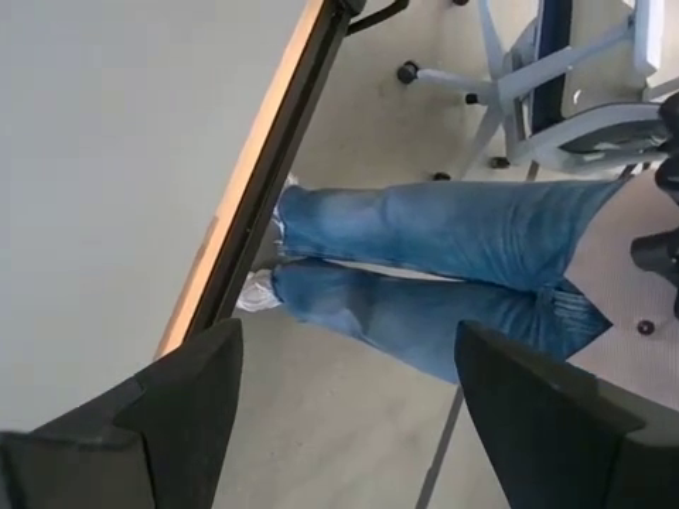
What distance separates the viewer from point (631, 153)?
125.7cm

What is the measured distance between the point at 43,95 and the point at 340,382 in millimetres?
1330

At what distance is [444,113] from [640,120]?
598 mm

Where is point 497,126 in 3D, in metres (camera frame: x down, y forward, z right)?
(-0.440, 1.615, 0.540)

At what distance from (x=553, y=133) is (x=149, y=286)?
1.215m

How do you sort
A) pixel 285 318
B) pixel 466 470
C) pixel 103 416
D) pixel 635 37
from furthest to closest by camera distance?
pixel 466 470
pixel 285 318
pixel 635 37
pixel 103 416

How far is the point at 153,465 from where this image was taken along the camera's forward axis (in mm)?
58

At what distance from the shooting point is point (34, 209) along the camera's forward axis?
0.565 feet

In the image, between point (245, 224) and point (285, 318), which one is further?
point (285, 318)

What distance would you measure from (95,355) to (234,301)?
0.233 ft

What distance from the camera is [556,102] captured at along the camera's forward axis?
1.191 m

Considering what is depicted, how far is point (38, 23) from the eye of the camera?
0.165m

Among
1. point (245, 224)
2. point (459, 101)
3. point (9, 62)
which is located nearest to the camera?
point (9, 62)

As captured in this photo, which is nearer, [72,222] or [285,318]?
[72,222]

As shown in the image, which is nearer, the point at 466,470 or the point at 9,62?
the point at 9,62

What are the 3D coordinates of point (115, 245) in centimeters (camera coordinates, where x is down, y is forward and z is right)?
(-0.4, 19.4, -9.8)

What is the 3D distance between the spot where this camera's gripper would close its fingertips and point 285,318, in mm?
1156

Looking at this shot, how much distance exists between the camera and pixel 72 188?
18.0cm

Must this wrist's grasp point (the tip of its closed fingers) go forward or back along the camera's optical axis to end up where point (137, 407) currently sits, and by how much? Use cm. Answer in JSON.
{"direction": "back", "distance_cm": 4.8}

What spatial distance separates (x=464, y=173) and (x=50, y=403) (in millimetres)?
1610

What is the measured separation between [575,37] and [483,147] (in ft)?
1.716

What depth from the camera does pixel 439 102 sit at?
153.1 centimetres

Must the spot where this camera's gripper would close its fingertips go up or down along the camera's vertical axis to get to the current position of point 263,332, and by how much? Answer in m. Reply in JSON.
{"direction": "down", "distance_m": 0.189}

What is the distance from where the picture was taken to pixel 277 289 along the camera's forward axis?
3.632ft

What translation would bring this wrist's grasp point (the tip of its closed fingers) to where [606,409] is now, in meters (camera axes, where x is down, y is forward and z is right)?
(0.002, -0.043, 0.035)

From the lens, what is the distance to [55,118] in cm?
17.3

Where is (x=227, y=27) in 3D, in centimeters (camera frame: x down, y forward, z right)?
(-10.8, 21.5, -5.4)
